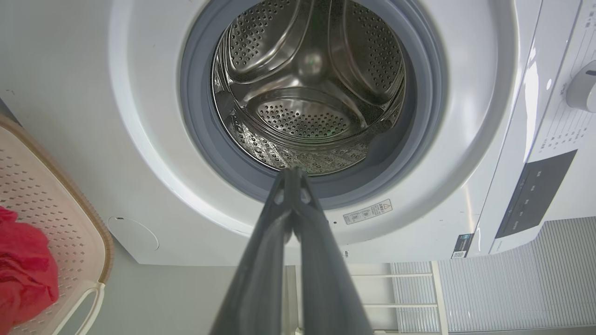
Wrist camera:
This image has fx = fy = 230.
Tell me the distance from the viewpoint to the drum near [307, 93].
Somewhere near 67.7 centimeters.

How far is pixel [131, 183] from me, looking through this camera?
It's roughly 38.9 centimeters from the lens.

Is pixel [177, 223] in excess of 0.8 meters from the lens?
no

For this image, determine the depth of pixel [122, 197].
Somewhere near 41.4 centimeters.

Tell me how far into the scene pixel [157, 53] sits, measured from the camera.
28.7 centimeters.

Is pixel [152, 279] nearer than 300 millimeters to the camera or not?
no

